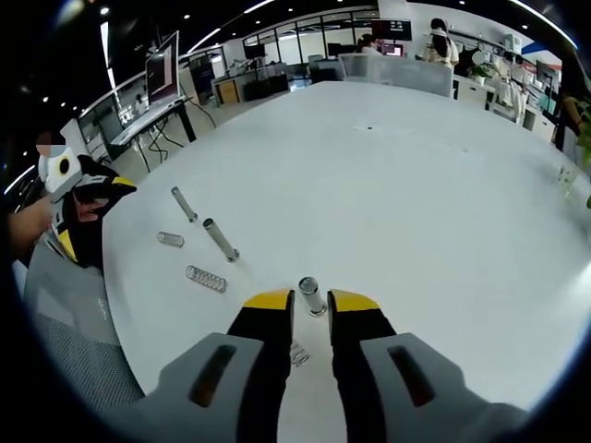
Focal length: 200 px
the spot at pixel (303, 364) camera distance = 118 mm
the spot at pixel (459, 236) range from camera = 176 mm
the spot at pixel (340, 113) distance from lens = 543 mm
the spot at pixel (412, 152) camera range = 324 mm
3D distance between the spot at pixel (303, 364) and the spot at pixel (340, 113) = 609 mm
